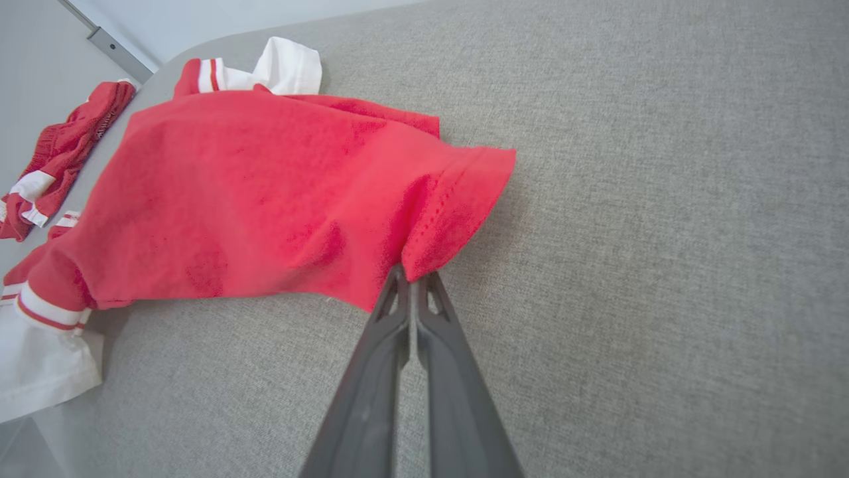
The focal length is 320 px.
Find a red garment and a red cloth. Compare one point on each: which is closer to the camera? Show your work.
Red garment: pixel (69, 138), depth ~ 37.4 cm
Red cloth: pixel (269, 194), depth ~ 14.1 cm
Compare the depths: 14.1 < 37.4
Closer: red cloth
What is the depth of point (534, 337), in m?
0.120
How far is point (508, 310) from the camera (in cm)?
12.6
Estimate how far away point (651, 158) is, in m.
0.133
